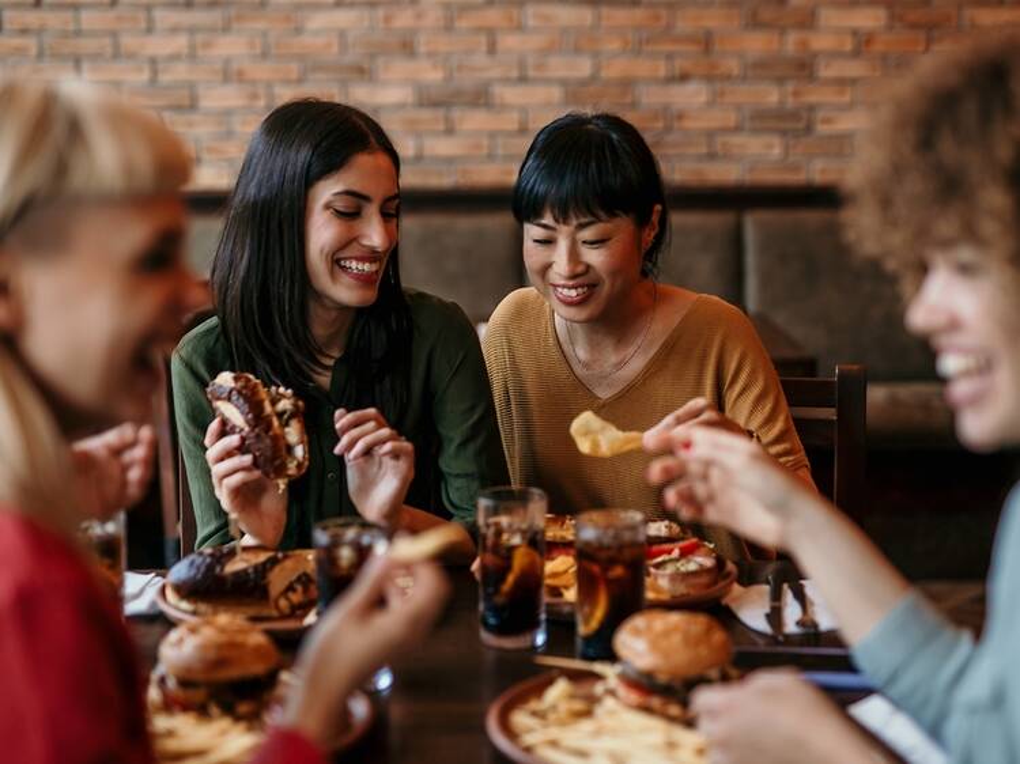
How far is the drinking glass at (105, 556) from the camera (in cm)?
145.2
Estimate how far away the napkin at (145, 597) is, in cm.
163.6
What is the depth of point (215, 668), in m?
1.22
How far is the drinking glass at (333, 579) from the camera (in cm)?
136.2
